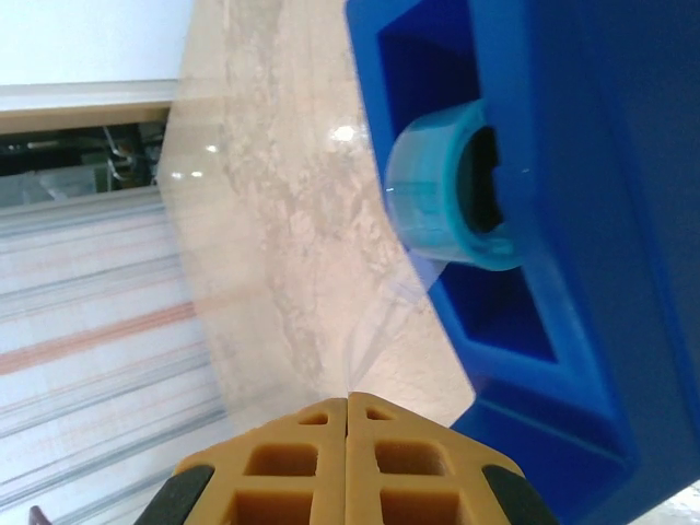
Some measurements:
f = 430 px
(1) Can you see whether the surface at (x=242, y=334) or the surface at (x=523, y=338) is farther from the camera?
Solution: the surface at (x=242, y=334)
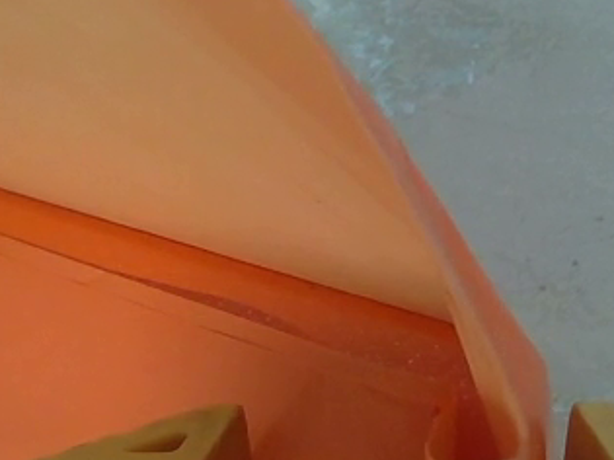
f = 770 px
(2) Can you see whether the surface at (x=117, y=328) or the surface at (x=127, y=443) is farther from the camera?
Solution: the surface at (x=117, y=328)
